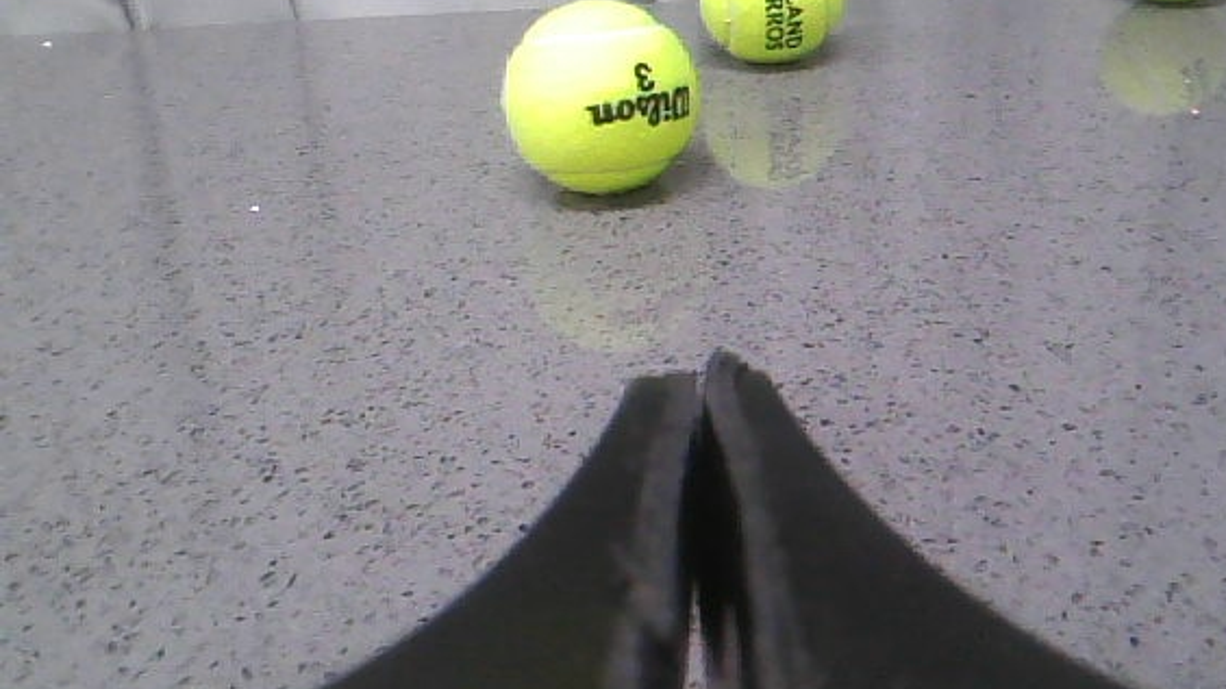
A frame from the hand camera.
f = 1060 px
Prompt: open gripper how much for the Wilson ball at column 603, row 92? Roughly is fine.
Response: 0.07 metres

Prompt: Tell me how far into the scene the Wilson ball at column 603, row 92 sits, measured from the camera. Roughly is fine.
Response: 0.35 metres

